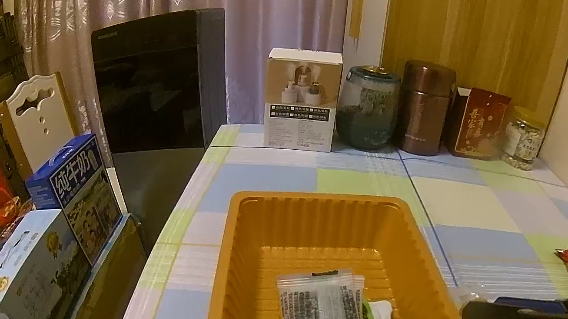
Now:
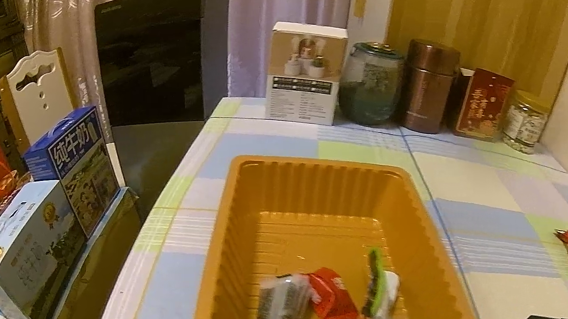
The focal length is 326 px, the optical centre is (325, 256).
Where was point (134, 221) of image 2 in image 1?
[137, 247]
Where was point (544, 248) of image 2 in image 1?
[544, 268]
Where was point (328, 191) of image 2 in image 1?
[327, 224]
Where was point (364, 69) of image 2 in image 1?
[361, 94]
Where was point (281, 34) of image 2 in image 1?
[277, 62]
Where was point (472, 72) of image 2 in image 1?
[469, 92]
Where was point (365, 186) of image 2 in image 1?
[365, 218]
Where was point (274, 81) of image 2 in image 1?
[272, 109]
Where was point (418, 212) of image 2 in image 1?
[417, 244]
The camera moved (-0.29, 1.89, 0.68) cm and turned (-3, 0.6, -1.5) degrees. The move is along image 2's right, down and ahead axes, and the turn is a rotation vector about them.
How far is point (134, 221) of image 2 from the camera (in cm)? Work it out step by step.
Same point in image 1: (137, 247)
Lens distortion: too large to triangulate
Estimated depth ≈ 91.4 cm
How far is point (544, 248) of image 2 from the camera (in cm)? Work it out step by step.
Same point in image 1: (544, 268)
Lens distortion: too large to triangulate
Estimated depth ≈ 42.0 cm
